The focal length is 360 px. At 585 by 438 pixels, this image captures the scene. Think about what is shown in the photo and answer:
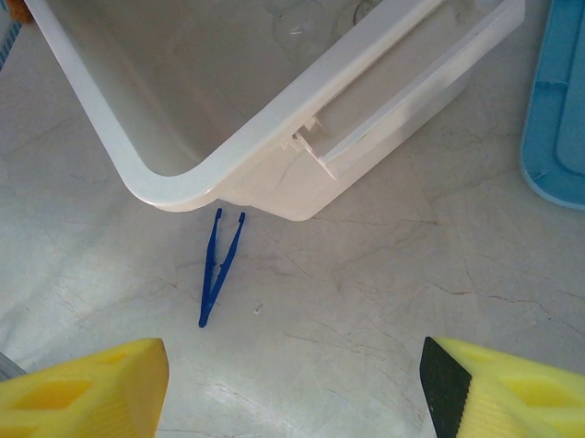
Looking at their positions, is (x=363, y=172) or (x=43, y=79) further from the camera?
(x=43, y=79)

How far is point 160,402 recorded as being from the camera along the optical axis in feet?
0.29

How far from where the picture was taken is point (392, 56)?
0.14 metres

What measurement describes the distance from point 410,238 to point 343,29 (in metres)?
0.20

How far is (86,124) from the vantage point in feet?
1.41

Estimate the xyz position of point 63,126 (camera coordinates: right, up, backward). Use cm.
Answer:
(-28.6, 11.6, -44.5)

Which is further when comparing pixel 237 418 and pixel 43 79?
pixel 43 79

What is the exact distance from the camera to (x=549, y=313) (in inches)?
9.39

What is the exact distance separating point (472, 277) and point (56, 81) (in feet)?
1.75

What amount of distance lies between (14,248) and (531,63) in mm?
559

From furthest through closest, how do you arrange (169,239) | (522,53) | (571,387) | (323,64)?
(169,239), (522,53), (323,64), (571,387)

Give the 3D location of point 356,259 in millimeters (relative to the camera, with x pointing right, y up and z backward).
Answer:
(51, -32, -289)

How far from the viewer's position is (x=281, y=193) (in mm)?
225

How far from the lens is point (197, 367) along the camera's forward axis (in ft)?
1.03

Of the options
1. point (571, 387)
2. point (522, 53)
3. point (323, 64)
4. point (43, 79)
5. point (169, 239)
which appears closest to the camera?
point (571, 387)

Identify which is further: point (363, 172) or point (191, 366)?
point (191, 366)

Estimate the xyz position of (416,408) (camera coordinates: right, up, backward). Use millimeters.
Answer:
(87, -133, -252)

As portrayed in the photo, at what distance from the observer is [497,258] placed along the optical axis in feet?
0.84

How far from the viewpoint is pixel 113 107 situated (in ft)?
0.58

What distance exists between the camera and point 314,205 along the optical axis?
0.28 meters

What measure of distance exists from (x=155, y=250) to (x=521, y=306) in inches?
12.33

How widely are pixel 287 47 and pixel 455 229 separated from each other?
0.757ft

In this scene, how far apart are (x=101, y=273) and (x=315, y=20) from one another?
1.093 feet
